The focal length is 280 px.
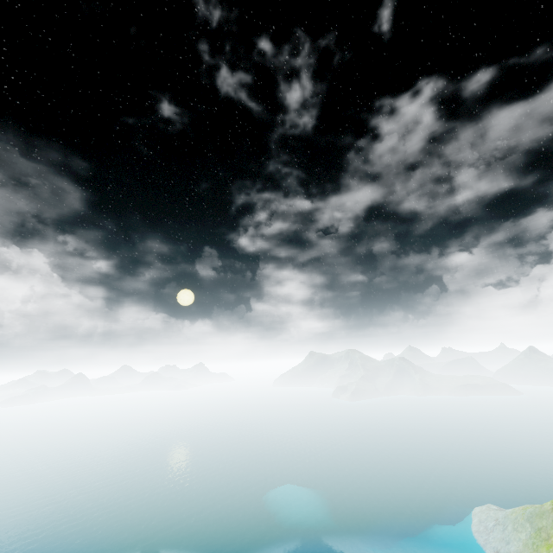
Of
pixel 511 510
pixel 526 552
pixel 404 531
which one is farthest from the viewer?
pixel 404 531

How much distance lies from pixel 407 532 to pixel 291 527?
30584 mm

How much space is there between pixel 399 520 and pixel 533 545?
36734 millimetres

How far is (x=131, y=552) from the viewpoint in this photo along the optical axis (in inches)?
2901

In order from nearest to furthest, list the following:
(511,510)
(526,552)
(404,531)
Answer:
(526,552)
(511,510)
(404,531)

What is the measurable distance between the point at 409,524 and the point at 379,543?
12936mm

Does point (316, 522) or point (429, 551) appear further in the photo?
point (316, 522)

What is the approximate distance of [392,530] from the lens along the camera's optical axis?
246 feet

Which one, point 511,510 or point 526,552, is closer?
point 526,552

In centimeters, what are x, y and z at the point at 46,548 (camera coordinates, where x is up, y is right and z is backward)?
(-7740, -6558, -7875)

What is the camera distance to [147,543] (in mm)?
79875

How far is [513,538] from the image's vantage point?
5553 cm

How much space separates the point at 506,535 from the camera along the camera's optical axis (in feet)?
188

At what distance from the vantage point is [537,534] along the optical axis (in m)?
52.6

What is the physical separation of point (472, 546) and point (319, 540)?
117 feet

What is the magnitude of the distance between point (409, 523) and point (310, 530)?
27665 millimetres

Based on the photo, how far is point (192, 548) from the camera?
7994 cm

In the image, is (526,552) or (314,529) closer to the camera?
(526,552)

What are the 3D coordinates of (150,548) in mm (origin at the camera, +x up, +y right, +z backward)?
(-76905, -35579, -78250)

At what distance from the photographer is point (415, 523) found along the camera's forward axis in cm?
7688

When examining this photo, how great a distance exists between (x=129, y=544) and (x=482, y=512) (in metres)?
94.2

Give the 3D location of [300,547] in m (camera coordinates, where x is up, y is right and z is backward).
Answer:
(-70.84, 6.21, -72.31)

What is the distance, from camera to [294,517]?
79500mm
